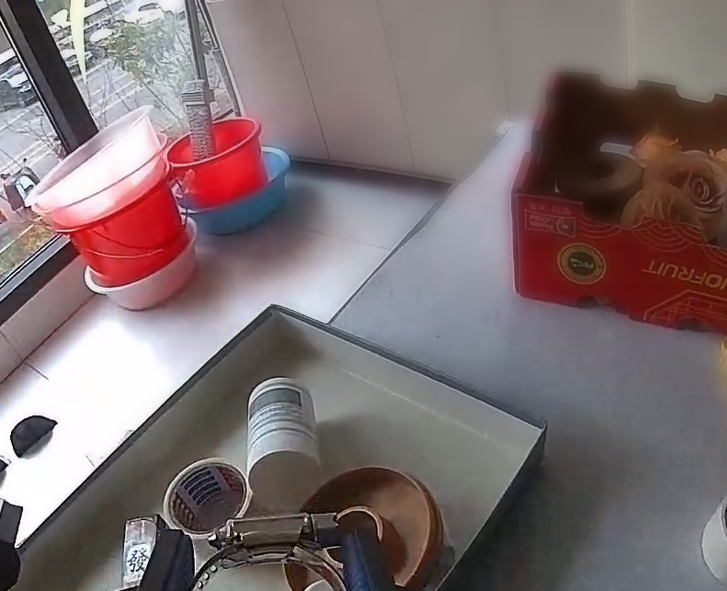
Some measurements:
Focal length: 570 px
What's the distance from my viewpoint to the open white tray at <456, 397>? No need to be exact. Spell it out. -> three hundred fourteen millimetres
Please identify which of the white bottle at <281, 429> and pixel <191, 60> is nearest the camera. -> the white bottle at <281, 429>
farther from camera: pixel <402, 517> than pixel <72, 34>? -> no
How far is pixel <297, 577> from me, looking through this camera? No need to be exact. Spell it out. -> two hundred fifty millimetres
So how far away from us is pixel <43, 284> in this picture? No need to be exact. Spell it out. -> one thousand three hundred seventy-five millimetres
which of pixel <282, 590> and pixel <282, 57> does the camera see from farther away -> pixel <282, 57>
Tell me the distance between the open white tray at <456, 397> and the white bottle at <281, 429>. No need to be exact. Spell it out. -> one hundred one millimetres
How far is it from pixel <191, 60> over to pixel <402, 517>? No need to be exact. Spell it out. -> one thousand five hundred millimetres
